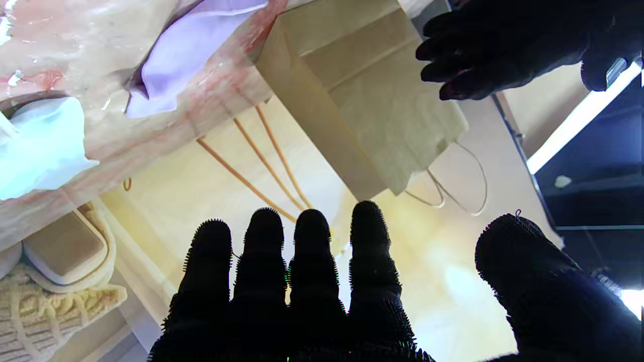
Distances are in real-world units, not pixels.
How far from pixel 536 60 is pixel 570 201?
3.984 metres

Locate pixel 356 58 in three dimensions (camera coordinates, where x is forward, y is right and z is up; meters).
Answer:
(0.368, 0.052, 0.169)

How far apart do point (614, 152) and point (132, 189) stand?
3.558 m

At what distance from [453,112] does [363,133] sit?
170 mm

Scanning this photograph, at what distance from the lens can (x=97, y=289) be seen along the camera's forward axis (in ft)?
1.639

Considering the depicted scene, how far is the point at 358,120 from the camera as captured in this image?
355 mm

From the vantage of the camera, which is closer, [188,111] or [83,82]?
[83,82]

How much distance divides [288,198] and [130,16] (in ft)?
1.770

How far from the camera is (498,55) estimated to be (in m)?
0.210

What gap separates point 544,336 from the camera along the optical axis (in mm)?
63

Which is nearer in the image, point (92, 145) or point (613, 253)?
point (92, 145)

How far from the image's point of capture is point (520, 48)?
0.203m

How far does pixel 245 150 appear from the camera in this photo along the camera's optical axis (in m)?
0.673

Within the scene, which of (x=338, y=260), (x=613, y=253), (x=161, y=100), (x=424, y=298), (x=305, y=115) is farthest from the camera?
(x=613, y=253)

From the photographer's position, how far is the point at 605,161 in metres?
2.540

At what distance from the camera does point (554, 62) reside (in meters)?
0.198

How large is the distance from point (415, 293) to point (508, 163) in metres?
0.690

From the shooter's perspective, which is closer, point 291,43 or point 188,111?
point 291,43

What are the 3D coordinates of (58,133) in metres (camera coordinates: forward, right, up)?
(0.244, -0.233, 0.046)

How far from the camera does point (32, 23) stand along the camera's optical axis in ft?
0.502

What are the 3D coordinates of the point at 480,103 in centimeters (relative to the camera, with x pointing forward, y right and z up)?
(105.5, 62.7, 31.0)

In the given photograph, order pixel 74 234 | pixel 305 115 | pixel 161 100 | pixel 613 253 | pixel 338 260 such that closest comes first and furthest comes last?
1. pixel 161 100
2. pixel 305 115
3. pixel 74 234
4. pixel 338 260
5. pixel 613 253

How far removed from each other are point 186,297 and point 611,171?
3738mm
